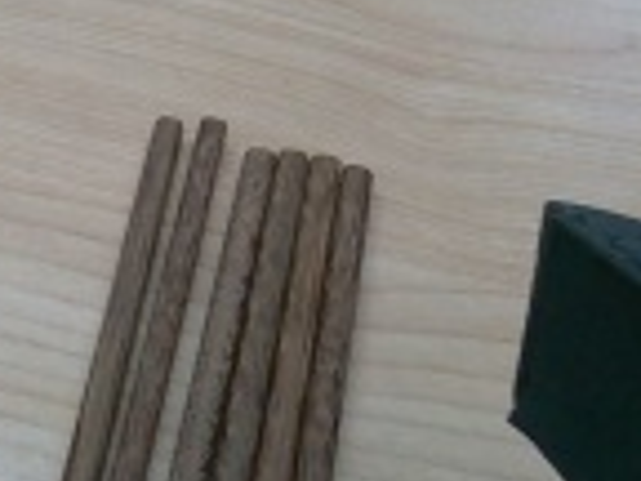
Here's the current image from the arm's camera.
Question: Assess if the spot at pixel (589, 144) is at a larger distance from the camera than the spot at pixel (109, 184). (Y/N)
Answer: Y.

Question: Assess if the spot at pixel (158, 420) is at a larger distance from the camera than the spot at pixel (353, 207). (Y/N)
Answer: N.

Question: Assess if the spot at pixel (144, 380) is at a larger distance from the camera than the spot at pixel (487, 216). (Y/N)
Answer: N.

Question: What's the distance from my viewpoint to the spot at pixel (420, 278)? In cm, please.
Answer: From the viewpoint of this photo, the spot at pixel (420, 278) is 21.0 centimetres away.

